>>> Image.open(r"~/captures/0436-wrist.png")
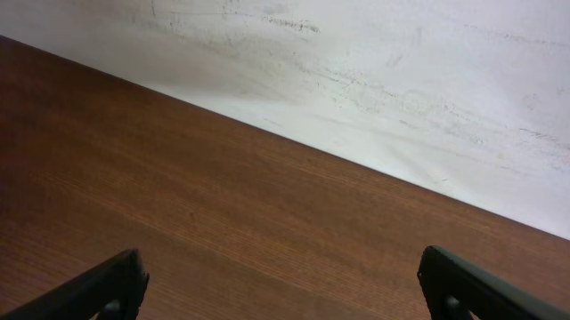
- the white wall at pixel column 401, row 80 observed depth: 20 cm
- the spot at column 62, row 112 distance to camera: 35 cm
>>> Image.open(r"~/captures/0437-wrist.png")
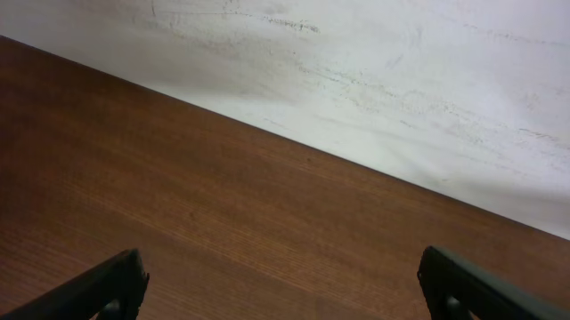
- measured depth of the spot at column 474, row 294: 7 cm
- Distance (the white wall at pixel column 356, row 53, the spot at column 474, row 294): 16 cm
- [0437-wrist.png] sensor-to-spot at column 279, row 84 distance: 26 cm
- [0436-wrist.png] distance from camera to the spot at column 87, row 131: 34 cm
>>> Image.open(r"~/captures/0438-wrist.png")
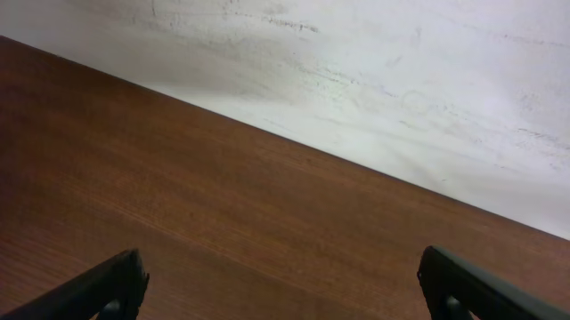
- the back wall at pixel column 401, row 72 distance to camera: 20 cm
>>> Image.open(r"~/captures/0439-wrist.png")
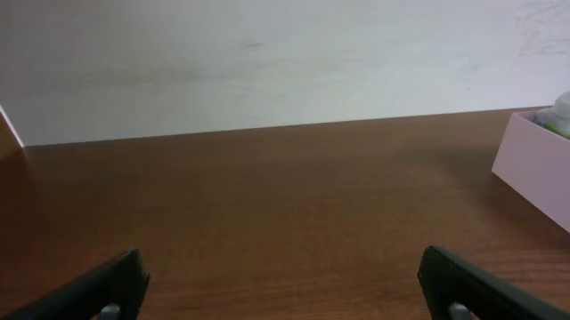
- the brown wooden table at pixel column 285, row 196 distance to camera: 41 cm
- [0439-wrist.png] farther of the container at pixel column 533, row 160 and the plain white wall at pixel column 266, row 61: the plain white wall
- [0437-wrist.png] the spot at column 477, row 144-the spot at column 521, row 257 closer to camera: the spot at column 477, row 144
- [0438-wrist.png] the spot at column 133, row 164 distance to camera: 33 cm
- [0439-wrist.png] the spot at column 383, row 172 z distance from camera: 45 cm
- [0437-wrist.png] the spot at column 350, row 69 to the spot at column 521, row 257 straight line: 29 cm
